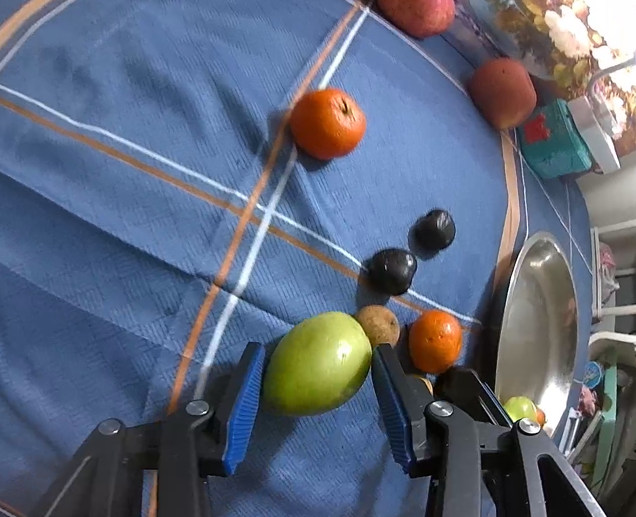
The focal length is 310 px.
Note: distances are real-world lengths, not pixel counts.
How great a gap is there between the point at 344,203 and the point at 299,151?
3.8 centimetres

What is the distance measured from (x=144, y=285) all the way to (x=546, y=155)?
1.389 feet

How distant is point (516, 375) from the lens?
0.798 ft

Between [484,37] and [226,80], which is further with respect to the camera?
[484,37]

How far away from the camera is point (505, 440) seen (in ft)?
0.202

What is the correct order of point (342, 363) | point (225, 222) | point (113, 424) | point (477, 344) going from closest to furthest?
point (113, 424) < point (342, 363) < point (225, 222) < point (477, 344)

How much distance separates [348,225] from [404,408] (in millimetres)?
110

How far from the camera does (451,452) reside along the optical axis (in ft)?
0.178

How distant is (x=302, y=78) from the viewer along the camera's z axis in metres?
0.165

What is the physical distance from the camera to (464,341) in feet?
0.650

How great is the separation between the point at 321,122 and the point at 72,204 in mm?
123

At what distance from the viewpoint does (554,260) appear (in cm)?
26.4

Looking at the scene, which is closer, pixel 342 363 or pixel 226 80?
pixel 342 363

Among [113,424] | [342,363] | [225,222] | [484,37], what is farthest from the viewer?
[484,37]

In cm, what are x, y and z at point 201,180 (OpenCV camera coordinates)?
(-5.4, -3.7, 13.2)

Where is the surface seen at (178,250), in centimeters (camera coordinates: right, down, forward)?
(-6.1, -0.4, 12.3)

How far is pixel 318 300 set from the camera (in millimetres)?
152

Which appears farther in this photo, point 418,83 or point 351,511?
point 418,83

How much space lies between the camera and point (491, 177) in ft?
0.802

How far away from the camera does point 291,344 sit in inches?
4.58

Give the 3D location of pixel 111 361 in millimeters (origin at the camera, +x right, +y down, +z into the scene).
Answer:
(-87, 43, 102)

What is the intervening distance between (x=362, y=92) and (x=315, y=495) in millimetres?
252

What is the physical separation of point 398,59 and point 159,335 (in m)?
0.262
